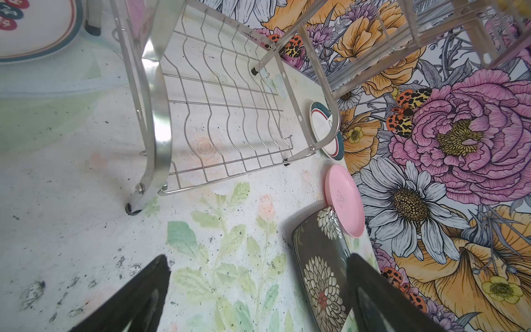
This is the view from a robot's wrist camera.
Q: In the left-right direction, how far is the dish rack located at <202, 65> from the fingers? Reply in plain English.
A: 4.3 inches to the left, roughly.
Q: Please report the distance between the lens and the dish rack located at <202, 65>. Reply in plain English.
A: It's 13.8 inches away.
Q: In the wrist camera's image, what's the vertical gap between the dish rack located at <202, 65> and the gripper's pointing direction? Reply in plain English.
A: Should be 3.1 inches up.
